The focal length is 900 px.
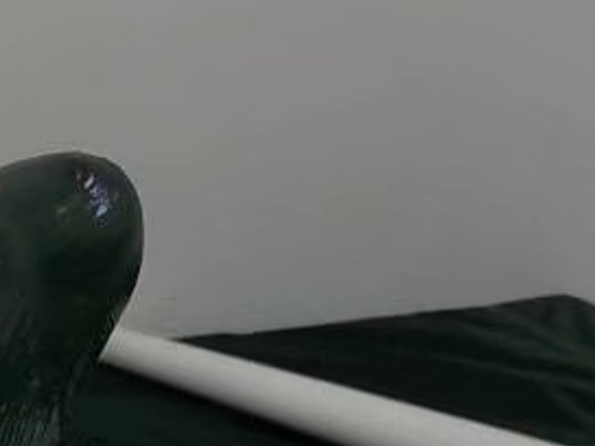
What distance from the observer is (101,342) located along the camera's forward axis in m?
0.09

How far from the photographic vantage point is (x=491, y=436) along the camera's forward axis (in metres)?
0.47

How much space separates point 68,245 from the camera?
3.16 inches

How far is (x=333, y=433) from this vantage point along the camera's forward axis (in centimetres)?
49.6

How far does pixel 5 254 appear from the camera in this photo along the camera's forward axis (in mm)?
72
